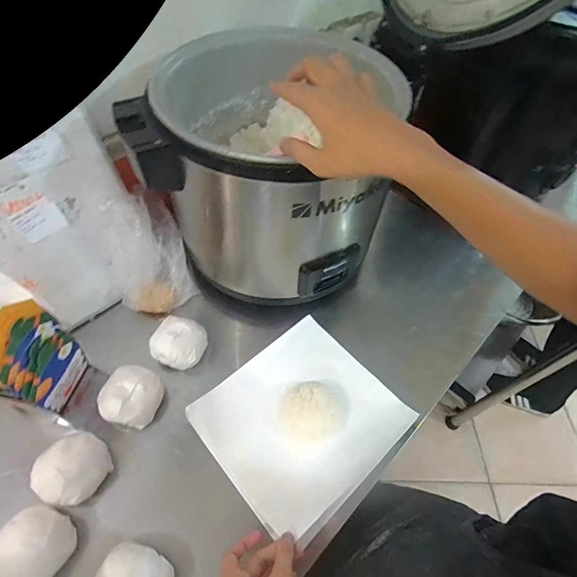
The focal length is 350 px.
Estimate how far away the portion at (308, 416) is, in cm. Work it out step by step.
Opposite edges: (278, 412), (346, 412)
Physical span ≈ 10.5 cm
Span in pixels = 346 - 278 = 68 px
Depth = focal length × physical span / span in pixels = 350 × 10.5 / 68 = 54.0 cm
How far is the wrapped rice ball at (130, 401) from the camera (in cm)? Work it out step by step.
Opposite edges: (145, 367), (116, 425)
Physical span ≈ 9.9 cm
Span in pixels = √((145 - 116)² + (425 - 367)²) = 65 px
Depth = focal length × physical span / span in pixels = 350 × 9.9 / 65 = 53.3 cm
